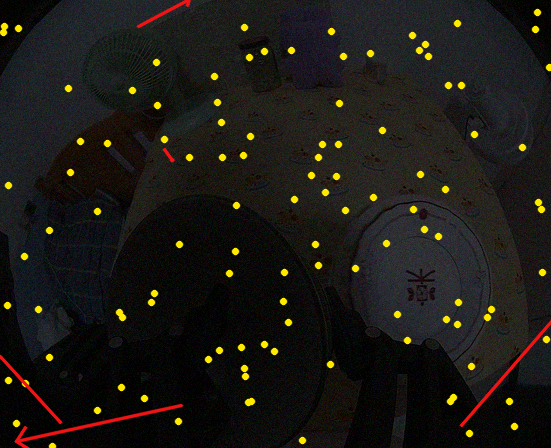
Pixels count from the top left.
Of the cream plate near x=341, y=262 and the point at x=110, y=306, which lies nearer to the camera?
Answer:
The point at x=110, y=306
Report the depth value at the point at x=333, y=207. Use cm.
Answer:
27.1 centimeters
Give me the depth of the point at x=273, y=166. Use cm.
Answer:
32.0 centimeters
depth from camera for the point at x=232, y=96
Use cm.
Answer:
45.1 centimeters
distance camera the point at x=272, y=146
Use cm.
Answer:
34.1 centimeters
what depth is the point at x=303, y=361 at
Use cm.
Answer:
7.2 centimeters
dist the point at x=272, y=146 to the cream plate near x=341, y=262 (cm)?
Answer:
23.9 centimeters
